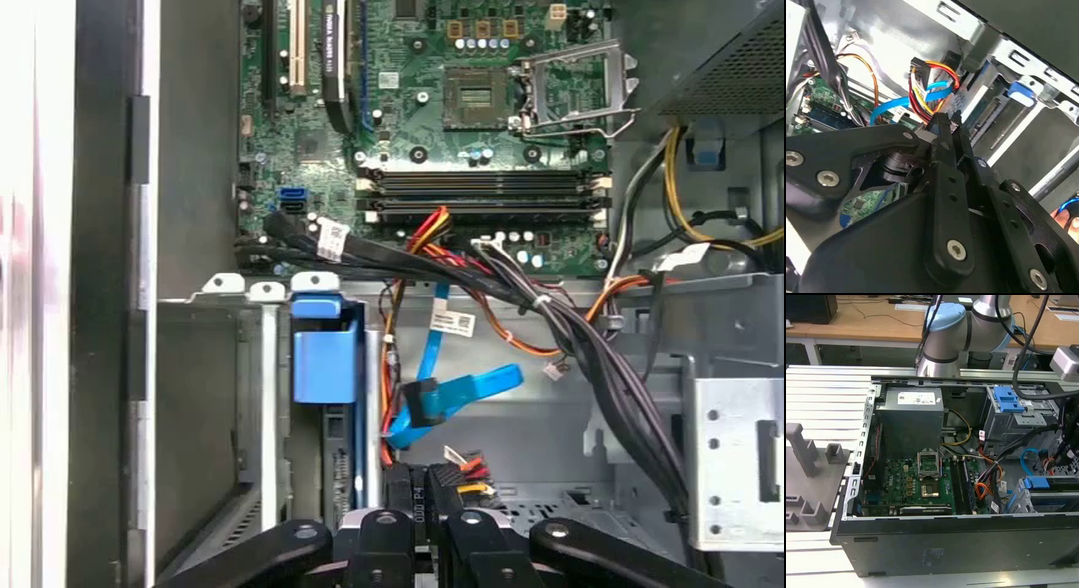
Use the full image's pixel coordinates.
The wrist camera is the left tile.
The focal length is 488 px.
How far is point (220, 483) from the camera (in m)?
0.29
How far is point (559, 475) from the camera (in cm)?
32.6
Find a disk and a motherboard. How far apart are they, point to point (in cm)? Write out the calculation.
Disk: at (316, 355), depth ≈ 17.7 cm
Motherboard: at (490, 122), depth ≈ 31.9 cm
Difference in the image plane ≈ 16.5 cm
Depth difference = 31.9 - 17.7 = 14.2 cm
Distance = √(difference in the image plane² + depth difference²) = √(16.5² + 14.2²) = 21.8 cm
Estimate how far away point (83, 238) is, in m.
0.16
